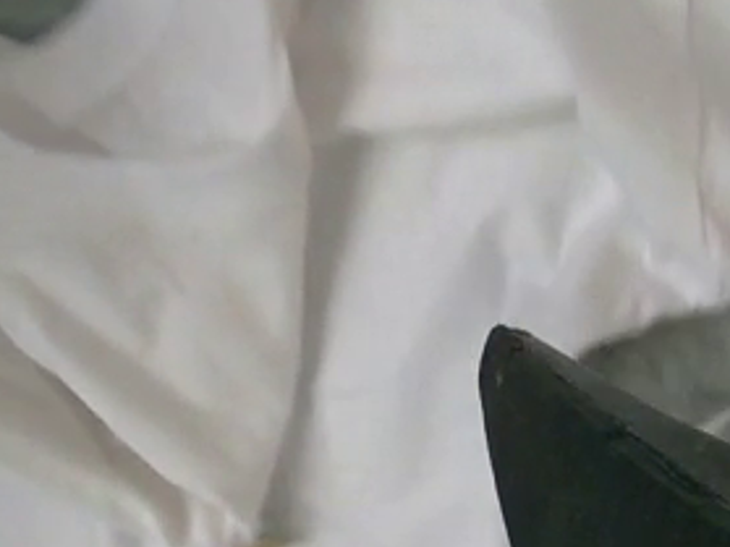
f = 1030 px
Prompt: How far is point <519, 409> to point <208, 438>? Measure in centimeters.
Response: I'd say 19.1 cm.

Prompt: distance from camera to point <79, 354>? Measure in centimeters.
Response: Point <79, 354> sits about 30.2 cm away.

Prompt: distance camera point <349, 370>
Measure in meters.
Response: I'd estimate 0.315 m.

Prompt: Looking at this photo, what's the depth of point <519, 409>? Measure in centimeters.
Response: Maybe 13.6 cm.

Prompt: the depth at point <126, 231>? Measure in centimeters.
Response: Somewhere near 28.8 cm.

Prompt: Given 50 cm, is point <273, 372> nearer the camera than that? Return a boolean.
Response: True

